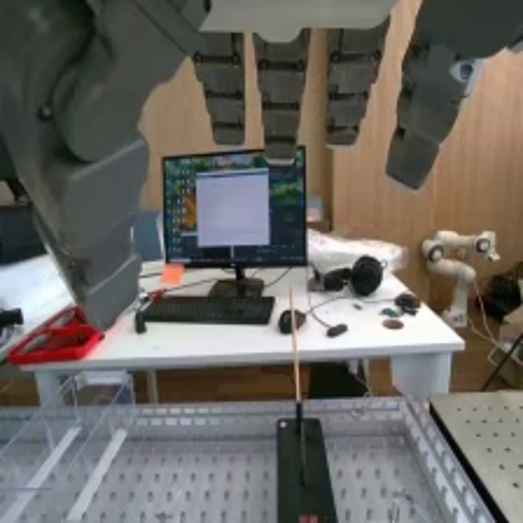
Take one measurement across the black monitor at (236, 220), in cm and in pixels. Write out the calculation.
True size ≈ 53.6 cm
Edge pixels: (164, 220), (304, 220)
Size in pixels = 304 − 164 = 140 px
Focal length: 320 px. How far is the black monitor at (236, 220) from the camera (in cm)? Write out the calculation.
Depth = focal length × true size ÷ size in pixels = 320 × 53.6 ÷ 140 = 122.5 cm
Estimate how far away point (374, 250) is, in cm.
124.5
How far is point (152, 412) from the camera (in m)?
0.552
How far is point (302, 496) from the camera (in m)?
0.388
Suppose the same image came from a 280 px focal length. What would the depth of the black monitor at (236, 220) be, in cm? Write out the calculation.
Depth = focal length × true size ÷ size in pixels = 280 × 53.6 ÷ 140 = 107.2 cm
